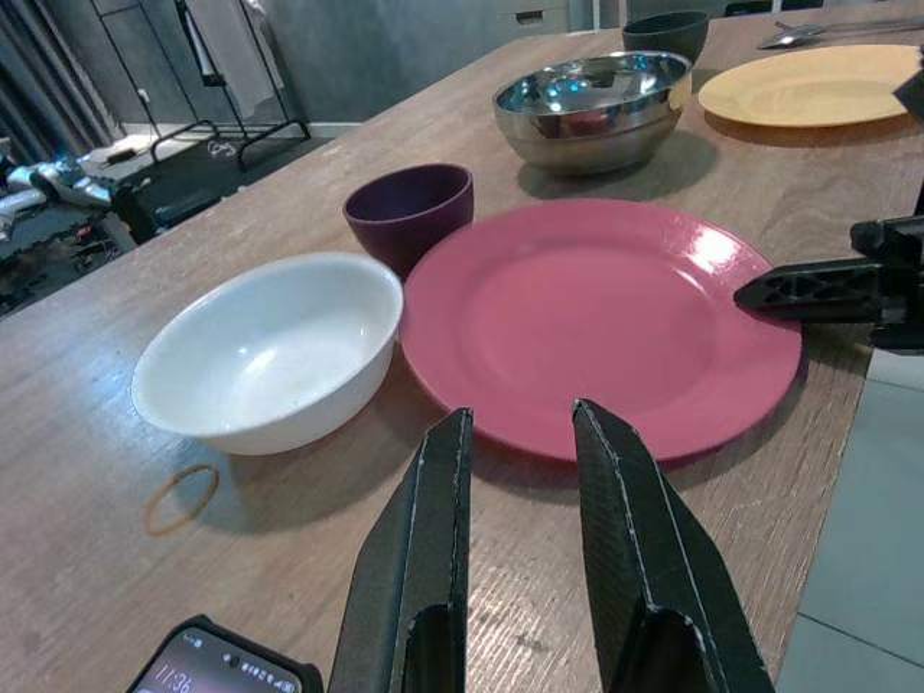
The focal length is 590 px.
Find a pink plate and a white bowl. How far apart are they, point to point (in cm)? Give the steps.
Pink plate: at (550, 303), depth ~ 35.4 cm
White bowl: at (270, 361), depth ~ 36.9 cm
Difference across the image ~ 17.8 cm
Depth difference = 36.9 - 35.4 = 1.5 cm
Total distance = sqrt(difference across the image**2 + depth difference**2) = sqrt(17.8**2 + 1.5**2) = 17.9 cm
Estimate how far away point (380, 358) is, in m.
0.307
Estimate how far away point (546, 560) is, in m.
0.230
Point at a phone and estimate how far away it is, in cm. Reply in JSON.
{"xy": [204, 657], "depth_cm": 20.6}
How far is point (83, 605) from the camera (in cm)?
26.1
